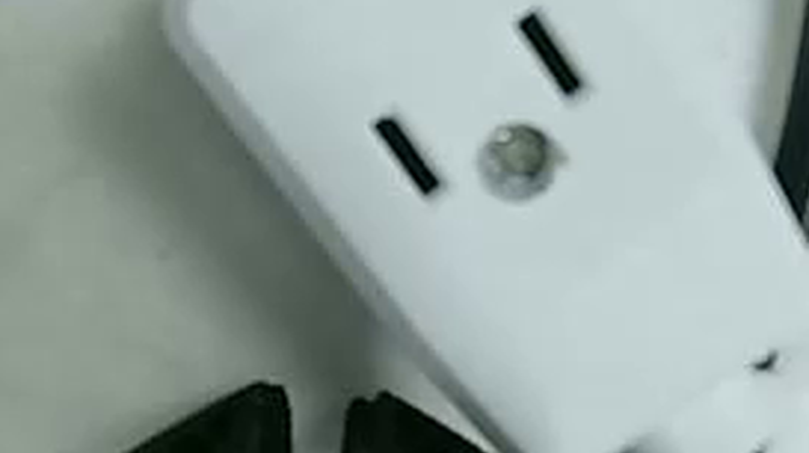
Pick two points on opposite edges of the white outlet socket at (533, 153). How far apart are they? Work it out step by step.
Actual span ≈ 3.0 cm
Edge pixels: (357, 281), (662, 61)
Span in pixels = sqrt((662 - 357)^2 + (281 - 61)^2) = 376 px
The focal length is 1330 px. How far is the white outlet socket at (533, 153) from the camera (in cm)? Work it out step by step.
Distance from the camera = focal length * actual span / span in pixels = 1330 * 3.0 / 376 = 10.6 cm
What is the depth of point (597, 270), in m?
0.111
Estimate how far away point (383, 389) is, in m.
0.134
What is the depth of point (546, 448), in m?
0.115
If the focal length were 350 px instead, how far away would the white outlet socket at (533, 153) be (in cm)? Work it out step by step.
Distance from the camera = focal length * actual span / span in pixels = 350 * 3.0 / 376 = 2.8 cm
